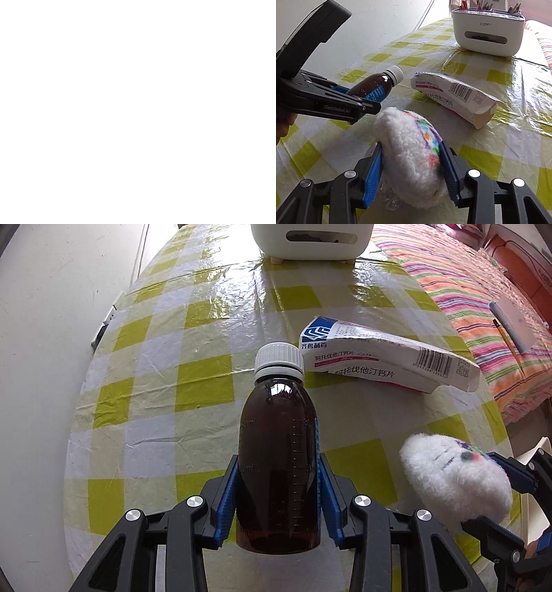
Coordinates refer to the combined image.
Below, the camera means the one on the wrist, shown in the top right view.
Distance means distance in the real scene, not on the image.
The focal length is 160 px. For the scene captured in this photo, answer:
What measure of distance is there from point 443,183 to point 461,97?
10.6 centimetres

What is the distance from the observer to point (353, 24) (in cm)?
59.2

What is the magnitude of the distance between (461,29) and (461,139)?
30.2 centimetres

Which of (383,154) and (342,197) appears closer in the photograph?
(342,197)

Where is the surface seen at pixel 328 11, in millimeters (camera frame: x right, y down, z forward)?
(-71, -83, 94)

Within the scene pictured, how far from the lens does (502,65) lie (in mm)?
327

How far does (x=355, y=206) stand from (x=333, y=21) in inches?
5.35

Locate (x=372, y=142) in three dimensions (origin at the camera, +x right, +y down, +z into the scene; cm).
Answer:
(-6.0, 4.3, 21.4)

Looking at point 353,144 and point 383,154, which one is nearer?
point 383,154

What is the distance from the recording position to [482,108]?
0.15 metres

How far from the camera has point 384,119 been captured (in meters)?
0.12

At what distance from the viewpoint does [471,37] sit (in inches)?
13.89

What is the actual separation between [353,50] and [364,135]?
573mm

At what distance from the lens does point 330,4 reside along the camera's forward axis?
0.09 meters

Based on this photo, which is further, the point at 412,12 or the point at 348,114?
the point at 412,12

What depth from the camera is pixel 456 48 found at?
0.43m

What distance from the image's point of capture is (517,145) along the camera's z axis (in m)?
0.17
